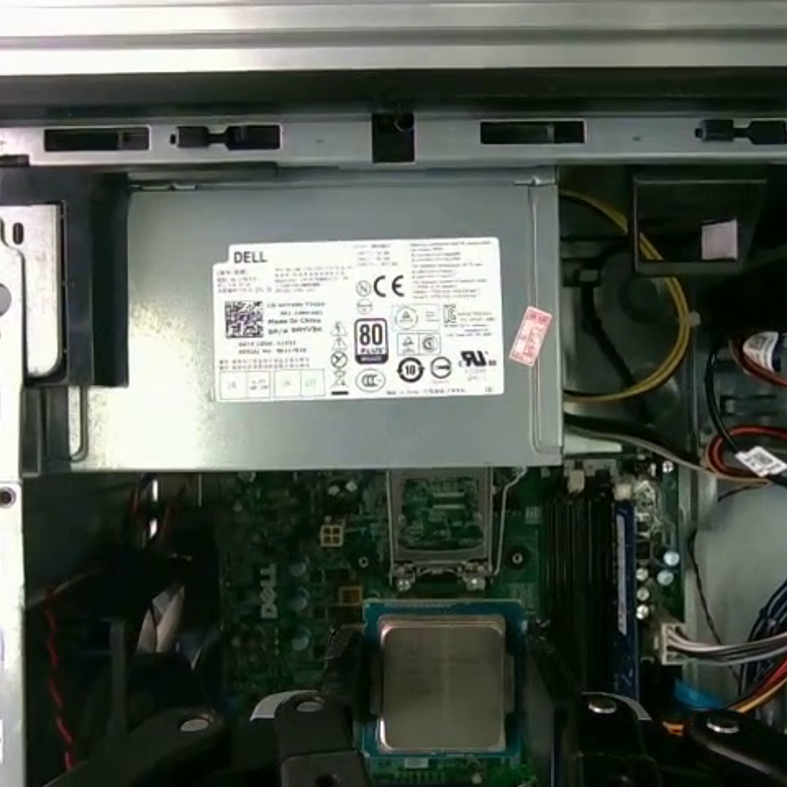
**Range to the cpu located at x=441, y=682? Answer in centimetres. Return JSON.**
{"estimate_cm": 15.1}

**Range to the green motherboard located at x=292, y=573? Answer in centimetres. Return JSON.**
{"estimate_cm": 30.8}

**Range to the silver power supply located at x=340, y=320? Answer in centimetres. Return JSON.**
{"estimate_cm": 17.5}

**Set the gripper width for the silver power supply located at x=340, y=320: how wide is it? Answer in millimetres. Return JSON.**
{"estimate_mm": 78}

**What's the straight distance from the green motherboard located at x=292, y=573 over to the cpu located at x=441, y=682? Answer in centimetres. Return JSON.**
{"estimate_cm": 16.9}

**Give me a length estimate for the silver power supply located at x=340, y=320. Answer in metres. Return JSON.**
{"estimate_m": 0.115}

